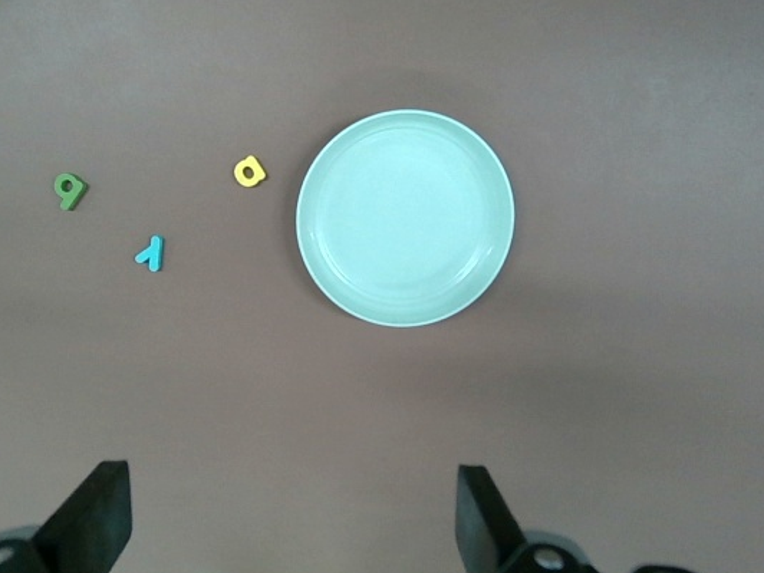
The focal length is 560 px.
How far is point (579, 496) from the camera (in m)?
0.595
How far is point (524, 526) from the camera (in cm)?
60.3
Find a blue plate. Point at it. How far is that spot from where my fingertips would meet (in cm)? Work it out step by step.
Where the fingertips would meet: at (298, 477), depth ~ 16.4 cm
Blue plate: at (407, 197), depth ~ 52.0 cm
Forward = object depth - fingertip depth = 52.0 - 16.4 = 35.6 cm
Right of the fingertips ~ 7.8 cm
Down from the fingertips ~ -13.2 cm
Total distance = sqrt(forward**2 + right**2 + down**2) = sqrt(35.6**2 + 7.8**2 + (-13.2)**2) = 38.8 cm
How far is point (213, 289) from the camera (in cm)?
54.7
